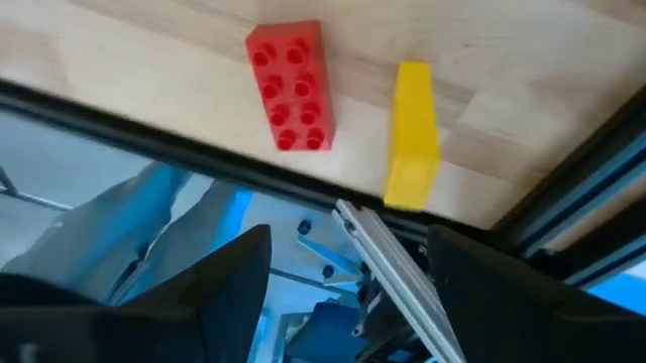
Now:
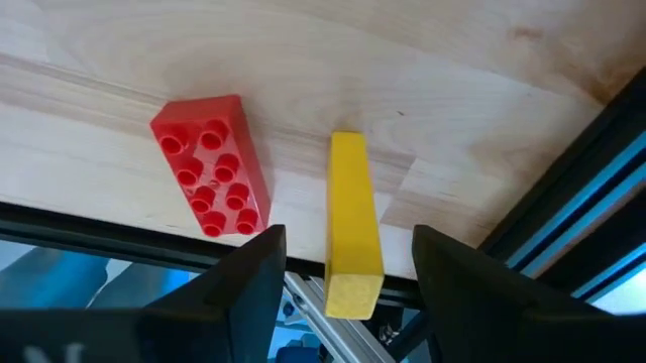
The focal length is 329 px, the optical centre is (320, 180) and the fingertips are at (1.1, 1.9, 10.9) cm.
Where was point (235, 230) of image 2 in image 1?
[304, 145]
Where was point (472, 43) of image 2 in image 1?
out of view
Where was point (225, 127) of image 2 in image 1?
[307, 47]
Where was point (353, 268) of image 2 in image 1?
[413, 154]
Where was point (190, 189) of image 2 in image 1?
[271, 102]
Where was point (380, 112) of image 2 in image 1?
[447, 42]
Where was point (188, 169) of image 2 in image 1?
[272, 83]
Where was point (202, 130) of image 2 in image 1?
[288, 47]
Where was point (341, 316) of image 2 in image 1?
[396, 202]
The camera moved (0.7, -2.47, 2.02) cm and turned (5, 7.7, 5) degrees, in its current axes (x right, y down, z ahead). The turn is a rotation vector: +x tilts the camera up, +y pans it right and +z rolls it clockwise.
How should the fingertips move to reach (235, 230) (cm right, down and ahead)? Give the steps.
Same point in image 1: (304, 145)
Lens distortion: small
With the camera's turn undone = (304, 145) rotated by (-5, -7.7, -5) degrees = (258, 177)
Parallax in y = 177 − 230 = -53 px
Pixels from centre = 177 − 180 = -3 px
Depth = (focal length × move down − pixels from centre × move ahead) / parallax = (329 × (-2.47) − (-3) × 2.02) / (-53) = (-812.63 − (-6.06)) / (-53) = -806.57 / (-53) = 15.2 cm
Right of the camera = (x − centre x) × depth / focal length = (235 − 320) × 15.2 / 329 = -3.9 cm
Down from the camera = (y − centre y) × depth / focal length = (230 − 180) × 15.2 / 329 = 2.3 cm
Offset = (right, down, depth) − fingertips = (-3.9, 2.3, 15.2) − (1.1, 1.9, 10.9) = (-5.0, 0.4, 4.3) cm
If I closed now, would that point be between the fingertips? no
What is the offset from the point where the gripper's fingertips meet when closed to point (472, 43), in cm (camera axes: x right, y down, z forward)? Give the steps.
Same point in image 1: out of view, so can't triangulate
Depth ≈ 12.3 cm
Right of the camera = (x − centre x) × depth / focal length = (472 − 320) × 12.3 / 329 = 5.7 cm
Down from the camera = (y − centre y) × depth / focal length = (43 − 180) × 12.3 / 329 = -5.1 cm
Offset = (right, down, depth) − fingertips = (5.7, -5.1, 12.3) − (1.1, 1.9, 10.9) = (4.6, -7.0, 1.4) cm
If I closed now, would that point be between the fingertips? no
